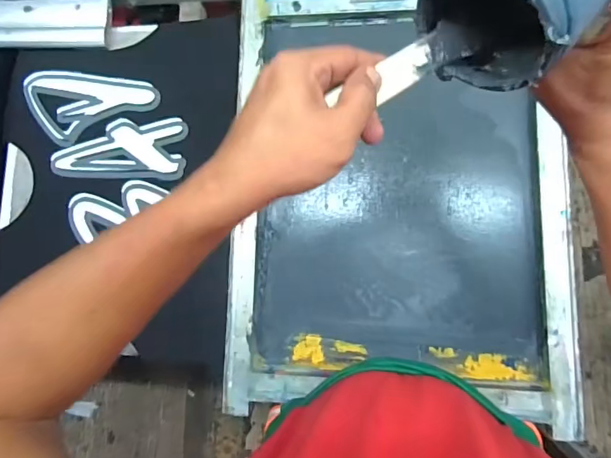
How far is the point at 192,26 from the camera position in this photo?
77.0cm

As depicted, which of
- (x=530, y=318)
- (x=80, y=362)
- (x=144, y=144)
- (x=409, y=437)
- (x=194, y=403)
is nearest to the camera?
(x=80, y=362)

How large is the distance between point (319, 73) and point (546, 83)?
0.19 m

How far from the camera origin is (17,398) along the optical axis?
10.13 inches

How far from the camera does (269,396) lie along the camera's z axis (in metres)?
0.66

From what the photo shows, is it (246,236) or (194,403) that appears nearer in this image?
(246,236)

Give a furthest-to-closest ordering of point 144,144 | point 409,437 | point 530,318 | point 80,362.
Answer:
point 144,144
point 530,318
point 409,437
point 80,362

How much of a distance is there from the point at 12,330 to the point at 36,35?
73.3cm

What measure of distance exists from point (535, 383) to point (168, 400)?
1209mm

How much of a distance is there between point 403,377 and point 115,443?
1390mm

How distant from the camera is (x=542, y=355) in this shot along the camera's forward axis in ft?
2.14

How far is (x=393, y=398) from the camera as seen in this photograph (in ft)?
1.38

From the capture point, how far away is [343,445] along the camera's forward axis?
337 mm

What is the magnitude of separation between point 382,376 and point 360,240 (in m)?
0.24

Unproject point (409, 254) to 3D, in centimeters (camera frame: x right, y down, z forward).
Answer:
(15.5, 3.8, 68.1)

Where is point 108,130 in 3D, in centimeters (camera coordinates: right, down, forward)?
(-34.3, -17.2, 75.2)

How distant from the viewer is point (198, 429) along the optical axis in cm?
148.5

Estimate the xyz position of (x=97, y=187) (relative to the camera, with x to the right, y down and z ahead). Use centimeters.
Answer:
(-36.5, -7.3, 76.5)

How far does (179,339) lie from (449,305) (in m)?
1.05

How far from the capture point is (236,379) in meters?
0.67

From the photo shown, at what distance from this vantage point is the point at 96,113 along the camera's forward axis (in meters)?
0.75

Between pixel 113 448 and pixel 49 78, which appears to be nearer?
pixel 49 78

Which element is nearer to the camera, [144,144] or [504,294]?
[504,294]
